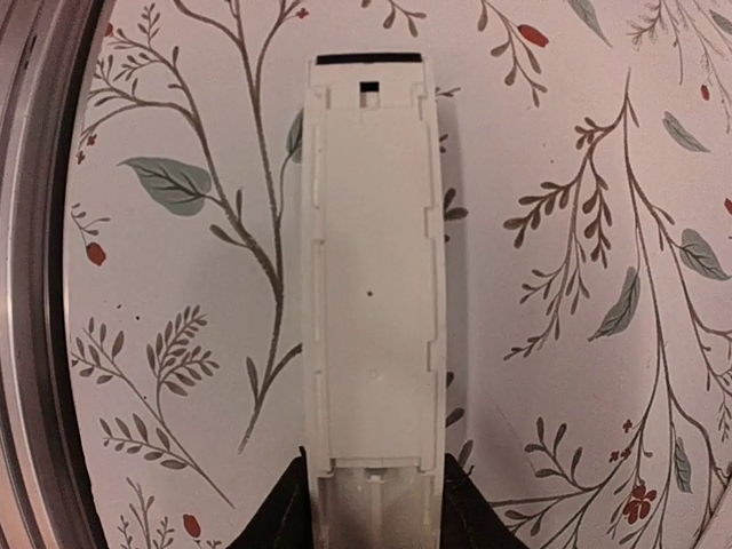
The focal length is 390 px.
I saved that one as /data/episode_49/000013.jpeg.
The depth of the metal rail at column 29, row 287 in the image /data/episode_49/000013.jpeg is 0.099 meters.
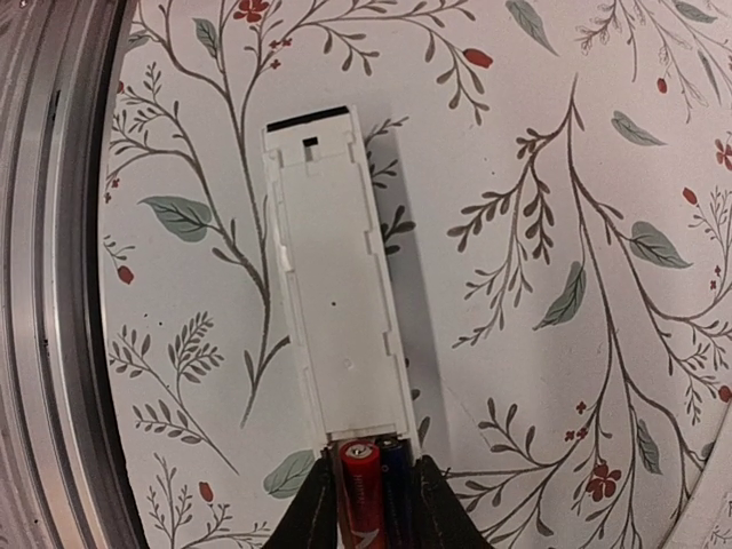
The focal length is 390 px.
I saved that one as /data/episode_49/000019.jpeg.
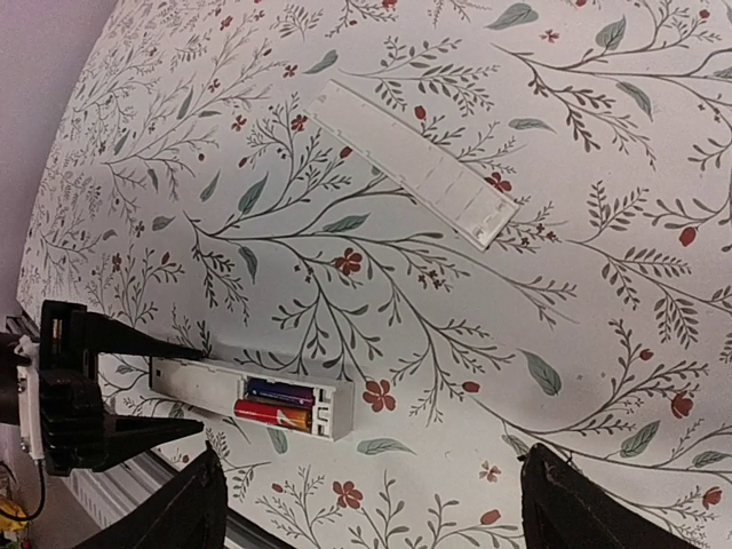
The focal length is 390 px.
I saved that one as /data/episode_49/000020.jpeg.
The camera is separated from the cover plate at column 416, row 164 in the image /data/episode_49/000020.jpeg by 0.202 meters.
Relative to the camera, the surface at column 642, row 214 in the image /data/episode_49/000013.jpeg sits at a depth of 0.102 meters.
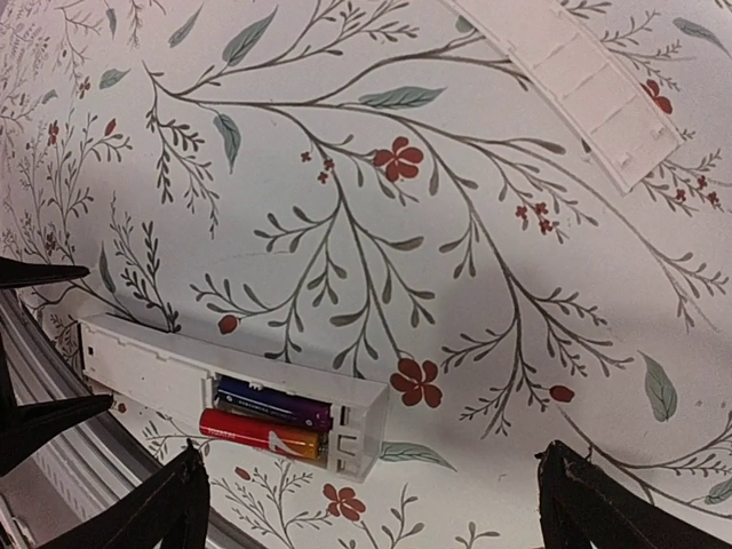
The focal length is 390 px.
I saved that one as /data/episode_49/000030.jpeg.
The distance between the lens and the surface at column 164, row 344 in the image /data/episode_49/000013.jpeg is 0.097 meters.
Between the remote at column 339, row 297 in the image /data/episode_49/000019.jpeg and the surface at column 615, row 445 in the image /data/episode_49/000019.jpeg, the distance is 0.112 meters.
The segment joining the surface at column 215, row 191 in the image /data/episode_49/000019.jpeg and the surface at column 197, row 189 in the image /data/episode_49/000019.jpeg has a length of 0.008 meters.
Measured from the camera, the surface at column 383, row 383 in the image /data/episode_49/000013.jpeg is 0.074 meters away.
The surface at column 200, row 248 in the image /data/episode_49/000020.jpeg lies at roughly 0.264 meters from the camera.
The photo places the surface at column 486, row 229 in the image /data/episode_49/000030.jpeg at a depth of 0.115 meters.
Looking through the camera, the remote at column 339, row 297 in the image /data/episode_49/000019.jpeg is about 0.099 meters away.
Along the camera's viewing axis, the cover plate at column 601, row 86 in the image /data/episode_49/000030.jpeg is 0.098 meters out.
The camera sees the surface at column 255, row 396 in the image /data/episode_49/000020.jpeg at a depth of 0.199 meters.
